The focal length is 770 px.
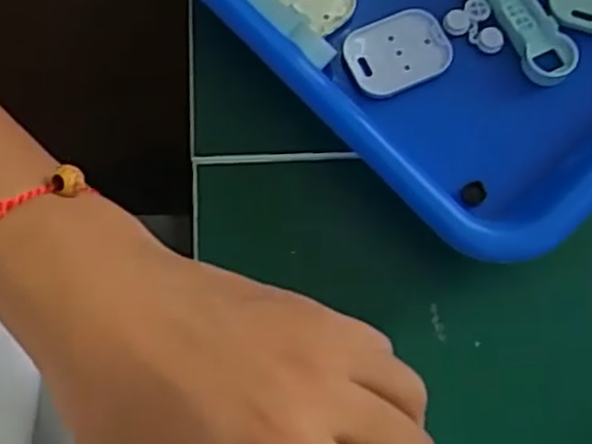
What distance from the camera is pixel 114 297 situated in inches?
8.38

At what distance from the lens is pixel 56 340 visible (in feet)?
0.716

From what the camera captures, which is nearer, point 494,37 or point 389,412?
point 389,412

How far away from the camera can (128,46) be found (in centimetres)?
66.9

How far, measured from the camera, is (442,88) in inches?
11.80

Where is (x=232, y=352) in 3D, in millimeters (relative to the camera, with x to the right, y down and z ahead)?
(-17, 35, 210)

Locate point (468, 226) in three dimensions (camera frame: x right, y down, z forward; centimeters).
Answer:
(5.8, 0.2, 26.0)

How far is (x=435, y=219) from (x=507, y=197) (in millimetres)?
38

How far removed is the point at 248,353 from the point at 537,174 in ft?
0.456

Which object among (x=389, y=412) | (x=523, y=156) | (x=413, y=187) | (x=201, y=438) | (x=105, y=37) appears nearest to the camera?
(x=201, y=438)

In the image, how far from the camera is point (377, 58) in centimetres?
30.2

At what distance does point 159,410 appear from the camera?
0.205 m

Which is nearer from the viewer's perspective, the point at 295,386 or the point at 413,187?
the point at 295,386

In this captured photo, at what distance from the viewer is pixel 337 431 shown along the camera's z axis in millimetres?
209

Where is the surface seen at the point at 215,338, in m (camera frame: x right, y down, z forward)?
(-0.022, 0.032, 0.211)

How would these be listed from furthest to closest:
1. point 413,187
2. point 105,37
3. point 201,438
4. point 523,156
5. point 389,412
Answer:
point 105,37 > point 523,156 > point 413,187 > point 389,412 > point 201,438

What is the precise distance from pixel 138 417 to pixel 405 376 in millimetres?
83

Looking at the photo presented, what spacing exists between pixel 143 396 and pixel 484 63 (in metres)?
0.186

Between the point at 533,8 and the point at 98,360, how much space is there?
0.697 feet

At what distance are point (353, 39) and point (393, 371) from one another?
0.438 feet

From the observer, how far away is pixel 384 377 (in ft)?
0.763

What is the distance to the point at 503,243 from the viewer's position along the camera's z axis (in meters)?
0.258
